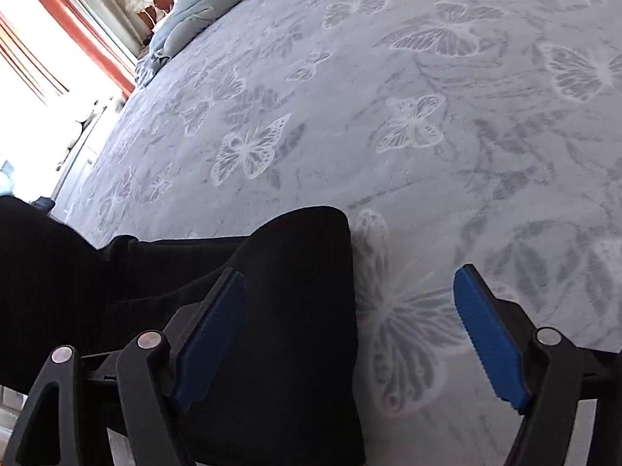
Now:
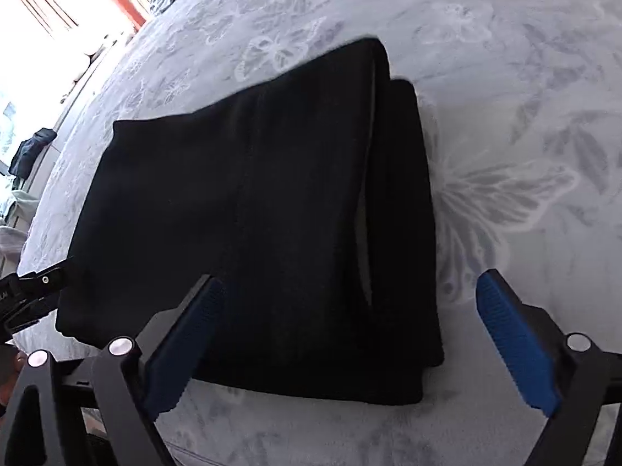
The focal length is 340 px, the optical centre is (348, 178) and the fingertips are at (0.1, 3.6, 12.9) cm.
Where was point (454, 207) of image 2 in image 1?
[399, 330]
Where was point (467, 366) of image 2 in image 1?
[407, 463]
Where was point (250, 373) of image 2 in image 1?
[241, 463]
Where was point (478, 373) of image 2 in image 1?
out of view
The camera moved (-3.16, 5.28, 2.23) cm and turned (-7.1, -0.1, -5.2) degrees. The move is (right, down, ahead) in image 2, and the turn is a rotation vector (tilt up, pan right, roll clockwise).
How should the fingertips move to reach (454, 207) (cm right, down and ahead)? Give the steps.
In image 1: (399, 330)
Lens distortion: too large to triangulate
Estimated depth ≈ 16.6 cm
Right of the camera ≈ 5.4 cm
Down from the camera ≈ 1.5 cm
From the fingertips = (right, down, depth) - fingertips = (5.4, 1.5, 16.6) - (0.1, 3.6, 12.9) = (5.3, -2.1, 3.7) cm
Between the fingers? no
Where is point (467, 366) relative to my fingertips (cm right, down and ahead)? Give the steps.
In image 1: (407, 463)
Lens distortion: too large to triangulate
Estimated depth ≈ 12.2 cm
Right of the camera ≈ 5.1 cm
Down from the camera ≈ 8.0 cm
From the fingertips = (right, down, depth) - fingertips = (5.1, 8.0, 12.2) - (0.1, 3.6, 12.9) = (5.0, 4.4, -0.7) cm
Between the fingers? no
